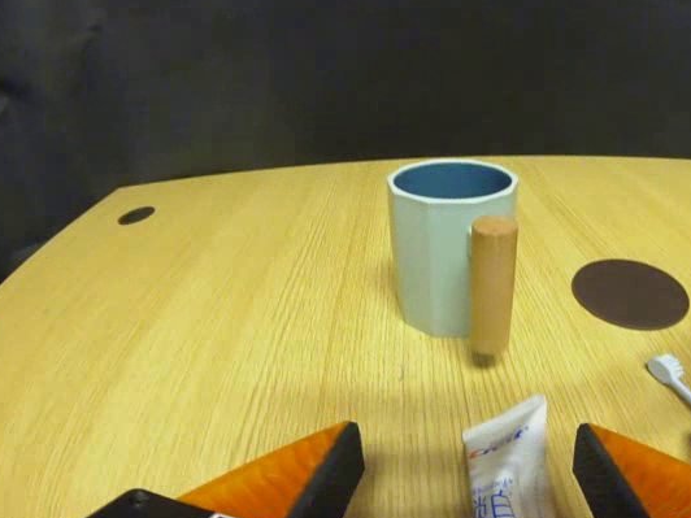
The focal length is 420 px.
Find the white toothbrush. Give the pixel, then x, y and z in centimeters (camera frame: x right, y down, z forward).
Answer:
(672,377), at (18.4, 8.2, 17.7)

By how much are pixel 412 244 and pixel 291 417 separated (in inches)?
5.25

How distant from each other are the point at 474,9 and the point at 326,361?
0.501 metres

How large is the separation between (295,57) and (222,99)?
13.2cm

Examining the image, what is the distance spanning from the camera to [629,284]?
26.5 cm

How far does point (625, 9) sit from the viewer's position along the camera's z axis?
1.222 feet

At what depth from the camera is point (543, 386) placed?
207 millimetres

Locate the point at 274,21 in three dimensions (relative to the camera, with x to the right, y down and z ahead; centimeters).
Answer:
(-12.3, -36.3, 48.4)

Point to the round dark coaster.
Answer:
(630,294)

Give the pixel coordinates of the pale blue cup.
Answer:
(442, 247)

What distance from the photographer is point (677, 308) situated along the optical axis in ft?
0.759

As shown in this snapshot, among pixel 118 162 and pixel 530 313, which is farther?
pixel 118 162

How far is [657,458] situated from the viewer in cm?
8.6

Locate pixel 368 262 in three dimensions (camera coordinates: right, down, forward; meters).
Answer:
(0.019, 0.004, 0.354)

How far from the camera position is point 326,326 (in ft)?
0.946

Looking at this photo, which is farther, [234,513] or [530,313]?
[530,313]

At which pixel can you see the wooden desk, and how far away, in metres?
(188, 325), 0.312 metres

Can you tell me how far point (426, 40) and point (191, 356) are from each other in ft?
1.612

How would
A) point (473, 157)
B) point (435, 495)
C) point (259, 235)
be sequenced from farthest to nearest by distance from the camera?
point (473, 157)
point (259, 235)
point (435, 495)

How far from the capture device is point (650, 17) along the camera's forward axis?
1.197 feet

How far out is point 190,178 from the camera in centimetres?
65.2
